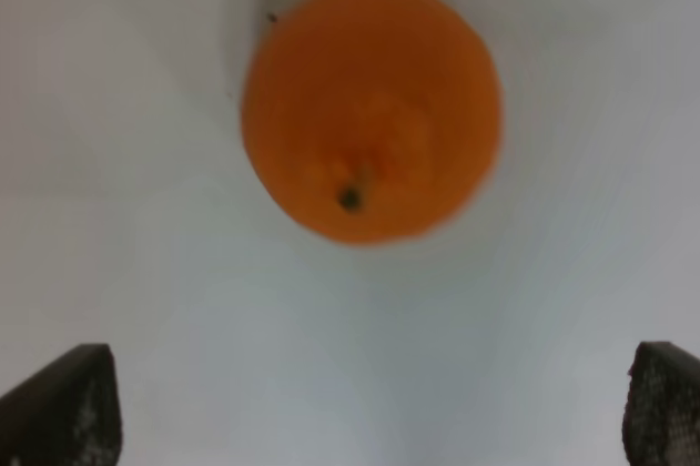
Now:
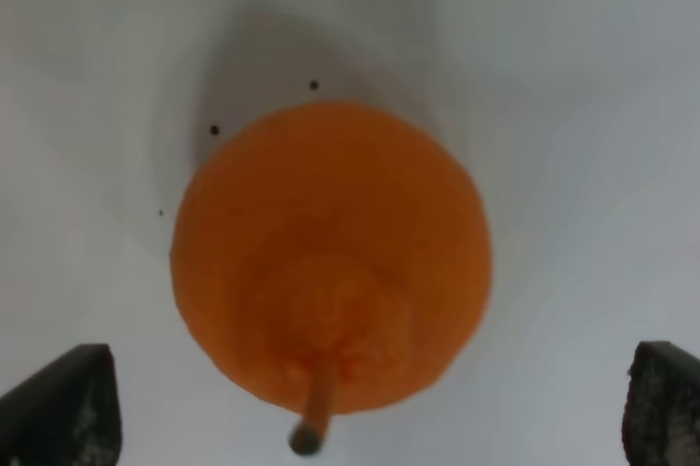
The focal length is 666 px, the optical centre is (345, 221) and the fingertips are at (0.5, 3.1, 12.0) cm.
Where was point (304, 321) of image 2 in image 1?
[348, 128]
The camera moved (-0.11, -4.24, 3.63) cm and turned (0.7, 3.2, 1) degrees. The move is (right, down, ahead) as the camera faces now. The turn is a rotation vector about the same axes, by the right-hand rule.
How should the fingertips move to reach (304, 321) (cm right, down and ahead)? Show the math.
In image 1: (348, 128)
Lens distortion: small
With the camera's turn undone = (348, 128) rotated by (-0.7, -3.2, -1) degrees = (309, 136)
Parallax in y = 136 - 321 = -185 px
Pixels from centre = 136 - 221 = -85 px
Depth = (focal length * move down - pixels from centre * move ahead) / parallax = (666 * (-4.24) - (-85) * 3.63) / (-185) = (-2823.84 - (-308.55)) / (-185) = -2515.29 / (-185) = 13.6 cm
Right of the camera = (x - centre x) * depth / focal length = (304 - 345) * 13.6 / 666 = -0.8 cm
Down from the camera = (y - centre y) * depth / focal length = (321 - 221) * 13.6 / 666 = 2.0 cm
Offset = (right, down, depth) - fingertips = (-0.8, 2.0, 13.6) - (0.5, 3.1, 12.0) = (-1.3, -1.1, 1.6) cm
Would the fingertips close on that exact spot? no
